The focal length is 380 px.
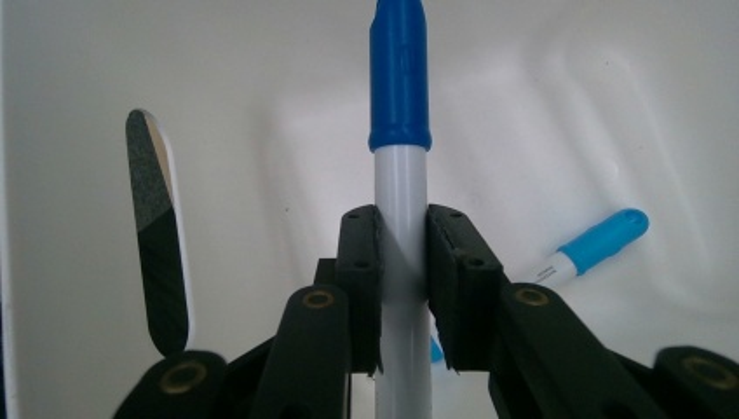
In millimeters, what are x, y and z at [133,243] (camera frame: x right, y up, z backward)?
(-69, -10, -111)

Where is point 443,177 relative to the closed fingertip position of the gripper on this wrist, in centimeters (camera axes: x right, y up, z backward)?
(3.4, 2.5, -10.7)

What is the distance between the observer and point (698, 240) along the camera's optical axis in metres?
0.193

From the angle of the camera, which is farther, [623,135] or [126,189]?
[623,135]

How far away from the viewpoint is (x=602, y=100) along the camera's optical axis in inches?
8.66

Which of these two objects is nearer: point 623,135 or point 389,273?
point 389,273

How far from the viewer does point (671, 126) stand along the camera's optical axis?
0.199 meters

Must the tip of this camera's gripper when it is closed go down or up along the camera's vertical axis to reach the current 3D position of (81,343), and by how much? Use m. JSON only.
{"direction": "down", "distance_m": 0.025}

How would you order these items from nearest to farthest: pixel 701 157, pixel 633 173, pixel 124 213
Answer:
pixel 124 213 → pixel 701 157 → pixel 633 173

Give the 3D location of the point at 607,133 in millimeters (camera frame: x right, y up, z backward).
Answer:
(138, 44, -218)

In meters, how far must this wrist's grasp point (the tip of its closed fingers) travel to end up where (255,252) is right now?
0.107

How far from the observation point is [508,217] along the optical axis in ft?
0.703

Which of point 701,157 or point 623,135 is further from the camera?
point 623,135

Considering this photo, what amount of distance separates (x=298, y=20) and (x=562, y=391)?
174 mm

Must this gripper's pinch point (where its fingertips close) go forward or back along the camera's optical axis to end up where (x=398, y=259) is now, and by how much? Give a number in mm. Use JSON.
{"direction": "back", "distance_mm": 20}

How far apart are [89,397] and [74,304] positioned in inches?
0.85

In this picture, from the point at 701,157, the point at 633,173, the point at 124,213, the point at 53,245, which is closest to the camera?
the point at 53,245

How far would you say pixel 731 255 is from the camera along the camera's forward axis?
0.597 feet

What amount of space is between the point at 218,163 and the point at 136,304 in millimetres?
82

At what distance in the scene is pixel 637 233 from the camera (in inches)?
7.84

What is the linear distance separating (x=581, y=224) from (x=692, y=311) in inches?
2.63

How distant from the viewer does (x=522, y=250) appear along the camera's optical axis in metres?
0.210

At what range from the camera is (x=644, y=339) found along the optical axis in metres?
0.193

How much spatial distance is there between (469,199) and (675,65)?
0.121 metres

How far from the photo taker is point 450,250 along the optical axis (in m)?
0.076

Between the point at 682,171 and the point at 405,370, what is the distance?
198 mm

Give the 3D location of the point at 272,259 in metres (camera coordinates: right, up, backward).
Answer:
(-0.052, -0.027, -0.204)
